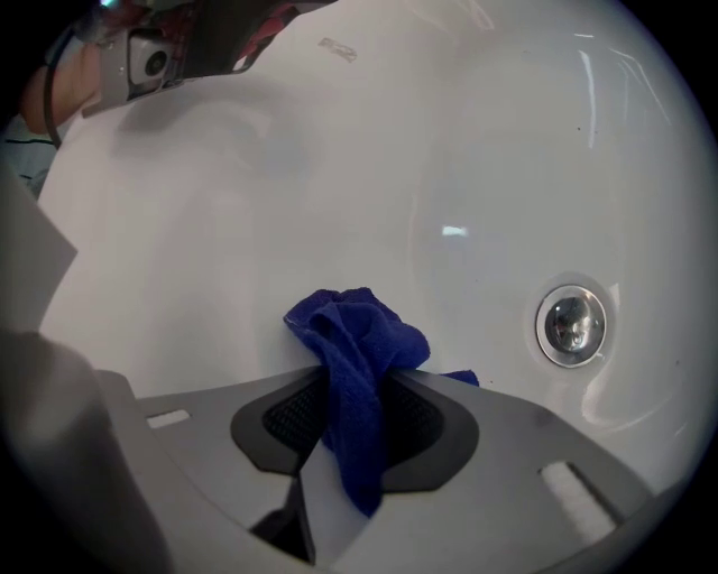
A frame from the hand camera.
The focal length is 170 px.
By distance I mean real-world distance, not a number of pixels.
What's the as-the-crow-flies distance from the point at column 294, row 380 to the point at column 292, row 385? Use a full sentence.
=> The direct distance between the point at column 294, row 380 and the point at column 292, row 385 works out to 0.5cm.
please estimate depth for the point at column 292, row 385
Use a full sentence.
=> Seen from the camera, the point at column 292, row 385 lies at a depth of 7.1cm.
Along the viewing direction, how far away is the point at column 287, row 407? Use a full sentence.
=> In this image, the depth of the point at column 287, row 407 is roughly 6.0cm.
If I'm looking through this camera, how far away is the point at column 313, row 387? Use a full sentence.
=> The estimated depth of the point at column 313, row 387 from the camera is 7.6cm.
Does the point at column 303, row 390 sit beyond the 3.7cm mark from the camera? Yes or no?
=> yes
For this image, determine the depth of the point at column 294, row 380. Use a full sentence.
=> The distance from the camera to the point at column 294, row 380 is 7.5cm.
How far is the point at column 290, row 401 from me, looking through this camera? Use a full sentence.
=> The point at column 290, row 401 is at a depth of 6.2cm.
